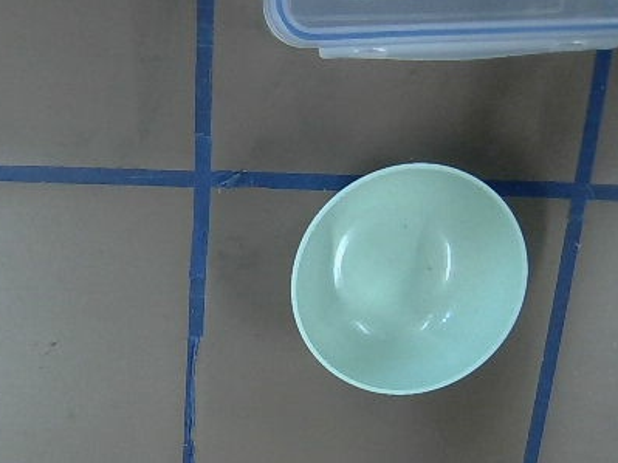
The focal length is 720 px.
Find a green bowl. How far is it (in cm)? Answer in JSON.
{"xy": [408, 290], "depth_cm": 46.3}
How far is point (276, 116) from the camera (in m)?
0.437
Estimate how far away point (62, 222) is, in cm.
45.4
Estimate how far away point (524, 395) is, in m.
0.493
